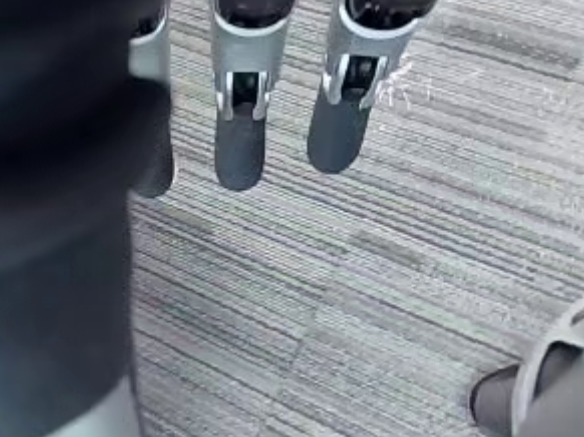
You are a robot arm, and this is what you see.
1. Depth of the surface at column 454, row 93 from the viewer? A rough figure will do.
63 centimeters
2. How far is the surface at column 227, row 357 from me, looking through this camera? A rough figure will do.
59 centimeters
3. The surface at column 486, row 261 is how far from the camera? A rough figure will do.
58 centimeters
